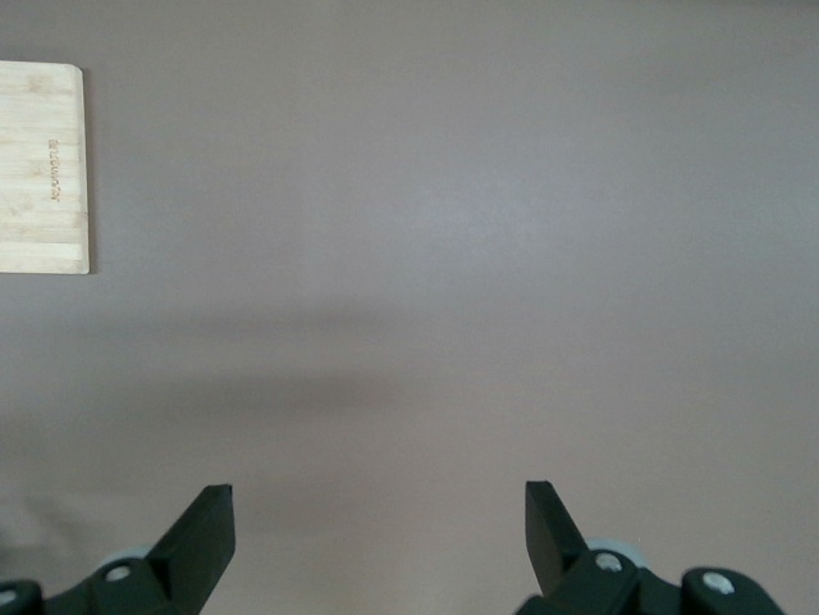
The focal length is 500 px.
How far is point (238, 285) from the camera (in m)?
0.603
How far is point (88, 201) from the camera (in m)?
0.587
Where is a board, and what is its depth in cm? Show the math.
Location: (44, 185)
Edge pixels: (44, 63), (44, 272)
Span in the image = 272 − 63 = 209 px
True span ≈ 23.7 cm
Depth = focal length × true span ÷ span in the image = 500 × 23.7 ÷ 209 = 56.7 cm
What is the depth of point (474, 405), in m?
0.626
